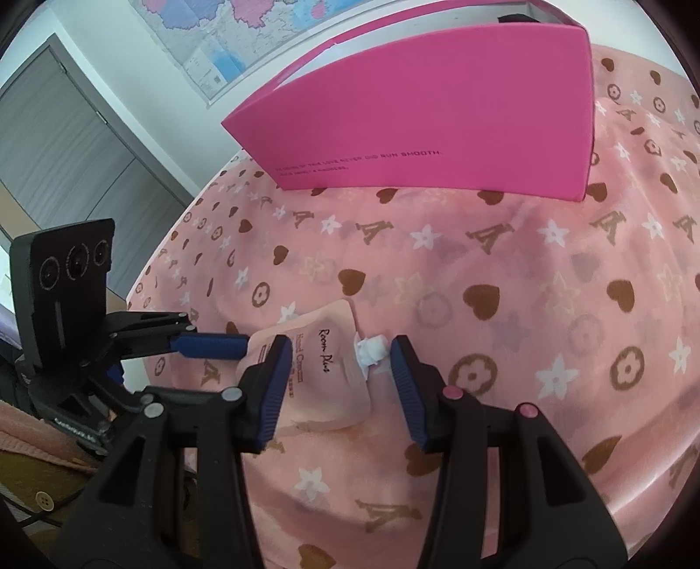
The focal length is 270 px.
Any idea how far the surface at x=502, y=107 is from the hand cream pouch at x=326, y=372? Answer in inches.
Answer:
6.3
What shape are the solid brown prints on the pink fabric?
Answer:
Heart-shaped
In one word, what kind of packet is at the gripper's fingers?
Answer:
Pouch
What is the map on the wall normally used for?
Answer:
It is used to show where places are.
